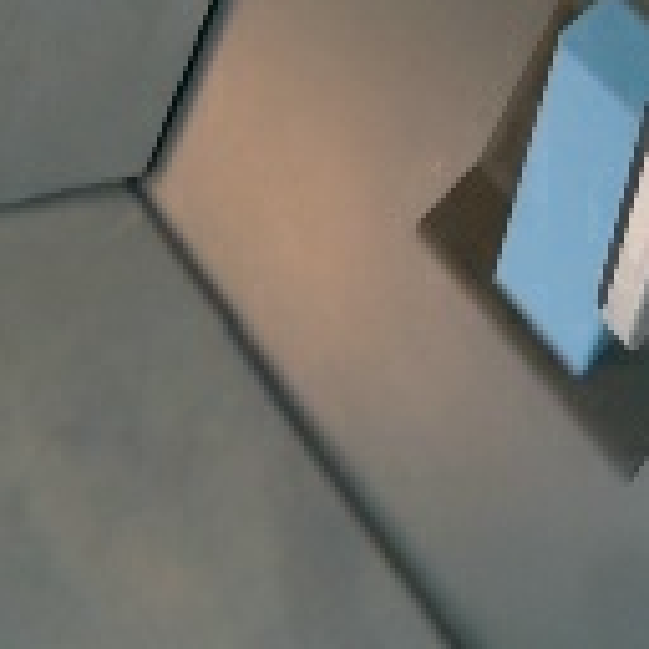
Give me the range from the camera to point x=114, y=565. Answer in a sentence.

From where the picture was taken, point x=114, y=565 is about 413 mm away.

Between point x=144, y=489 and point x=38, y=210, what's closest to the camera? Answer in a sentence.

Between point x=144, y=489 and point x=38, y=210, the one more in the foreground is point x=144, y=489.

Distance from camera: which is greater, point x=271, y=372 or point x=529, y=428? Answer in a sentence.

Of point x=271, y=372 and point x=529, y=428, the one with the larger depth is point x=271, y=372.

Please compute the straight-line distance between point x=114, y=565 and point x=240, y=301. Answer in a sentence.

The distance separating point x=114, y=565 and point x=240, y=301 is roughly 122 mm.

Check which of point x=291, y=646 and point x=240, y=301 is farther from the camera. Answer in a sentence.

Depth comparison of point x=291, y=646 and point x=240, y=301: the farther is point x=240, y=301.

